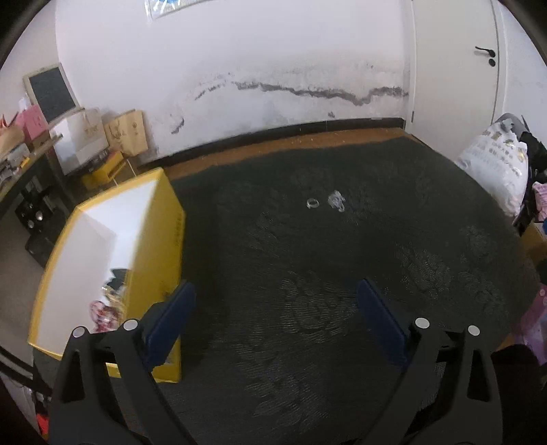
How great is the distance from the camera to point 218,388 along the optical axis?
0.172 metres

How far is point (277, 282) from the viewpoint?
0.264m

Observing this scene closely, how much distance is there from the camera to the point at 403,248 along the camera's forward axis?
0.268m

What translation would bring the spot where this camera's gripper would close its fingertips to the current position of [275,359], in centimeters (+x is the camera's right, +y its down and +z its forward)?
(0.1, 11.5, 6.3)

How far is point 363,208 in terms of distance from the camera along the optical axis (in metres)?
0.335

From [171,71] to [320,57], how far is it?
1.100m

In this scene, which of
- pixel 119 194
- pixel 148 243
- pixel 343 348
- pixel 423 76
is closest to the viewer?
pixel 343 348

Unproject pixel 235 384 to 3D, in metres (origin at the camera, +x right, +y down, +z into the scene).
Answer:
(-0.043, 0.176, 0.175)

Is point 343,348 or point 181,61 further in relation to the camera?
point 181,61

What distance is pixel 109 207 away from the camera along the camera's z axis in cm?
32.2

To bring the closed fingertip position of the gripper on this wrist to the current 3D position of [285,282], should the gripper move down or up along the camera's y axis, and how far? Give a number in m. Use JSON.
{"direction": "down", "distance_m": 0.043}

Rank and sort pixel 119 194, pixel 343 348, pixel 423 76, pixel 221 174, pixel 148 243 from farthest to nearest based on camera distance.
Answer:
1. pixel 423 76
2. pixel 221 174
3. pixel 119 194
4. pixel 148 243
5. pixel 343 348

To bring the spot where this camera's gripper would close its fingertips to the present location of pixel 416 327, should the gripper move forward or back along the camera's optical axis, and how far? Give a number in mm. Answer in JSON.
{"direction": "back", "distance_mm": 68}

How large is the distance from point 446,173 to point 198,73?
1.551 meters

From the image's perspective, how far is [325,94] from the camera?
1.405 metres

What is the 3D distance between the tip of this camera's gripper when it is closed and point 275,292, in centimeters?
13.5

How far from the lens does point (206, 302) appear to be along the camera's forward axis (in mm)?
253

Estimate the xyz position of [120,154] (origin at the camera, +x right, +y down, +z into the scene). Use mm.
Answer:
(-1054, -461, 1100)

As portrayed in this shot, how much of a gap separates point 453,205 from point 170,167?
1.846 meters

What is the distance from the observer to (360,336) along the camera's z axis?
0.197 metres

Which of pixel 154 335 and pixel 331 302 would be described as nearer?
pixel 154 335

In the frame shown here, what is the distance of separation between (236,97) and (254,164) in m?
1.184

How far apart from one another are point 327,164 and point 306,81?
4.214 feet

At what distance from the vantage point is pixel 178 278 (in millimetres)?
276

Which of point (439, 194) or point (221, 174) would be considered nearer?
point (439, 194)

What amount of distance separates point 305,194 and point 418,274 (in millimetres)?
238

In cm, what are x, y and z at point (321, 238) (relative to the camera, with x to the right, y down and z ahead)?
(7.0, 2.4, 30.4)
